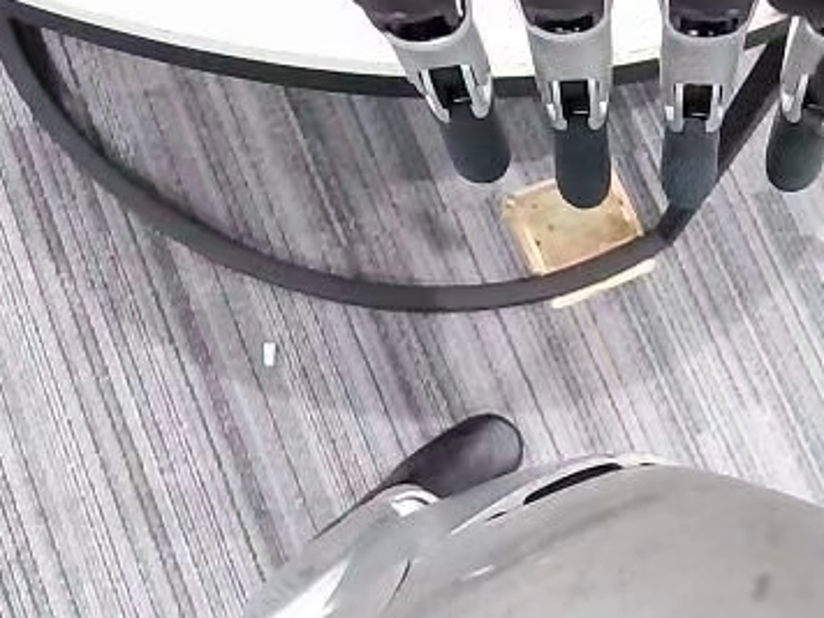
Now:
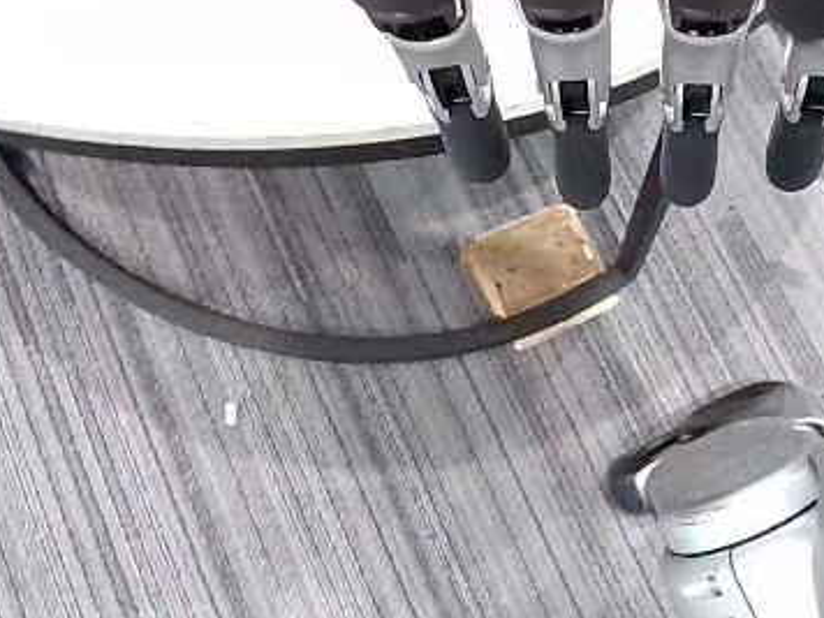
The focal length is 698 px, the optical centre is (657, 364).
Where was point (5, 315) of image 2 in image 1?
[37, 241]
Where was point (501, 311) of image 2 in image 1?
[540, 268]
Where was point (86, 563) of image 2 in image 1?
[119, 495]
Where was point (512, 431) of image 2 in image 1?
[547, 388]
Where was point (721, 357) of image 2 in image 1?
[752, 327]
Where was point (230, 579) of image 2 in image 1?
[265, 518]
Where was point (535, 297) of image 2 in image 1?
[574, 256]
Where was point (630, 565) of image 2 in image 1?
hidden
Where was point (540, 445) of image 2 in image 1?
[574, 403]
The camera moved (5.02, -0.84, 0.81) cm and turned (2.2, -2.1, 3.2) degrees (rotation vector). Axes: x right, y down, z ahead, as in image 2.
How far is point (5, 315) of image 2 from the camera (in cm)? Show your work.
Match in image 1: (37, 241)
Lens distortion: small
Corrected for the turn = (37, 241) rotated by (-2.2, 2.1, -3.2) degrees = (79, 305)
Parallax in x = 79 - 5 = 74 px
Pixels from centre = 79 - 657 = -578 px
Depth = (focal length * move right - pixels from centre * move ahead) / parallax = (698 * 5.02 - (-578) * 0.81) / 74 = (3503.96 - (-468.18)) / 74 = 3972.14 / 74 = 53.7 cm
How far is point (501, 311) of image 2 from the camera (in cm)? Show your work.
Match in image 1: (540, 268)
Lens distortion: small
Corrected for the turn = (540, 268) rotated by (-2.2, 2.1, -3.2) degrees = (562, 302)
Parallax in x = 562 - 501 = 61 px
Pixels from centre = 562 - 657 = -95 px
Depth = (focal length * move right - pixels from centre * move ahead) / parallax = (698 * 5.02 - (-95) * 0.81) / 61 = (3503.96 - (-76.95)) / 61 = 3580.91 / 61 = 58.7 cm
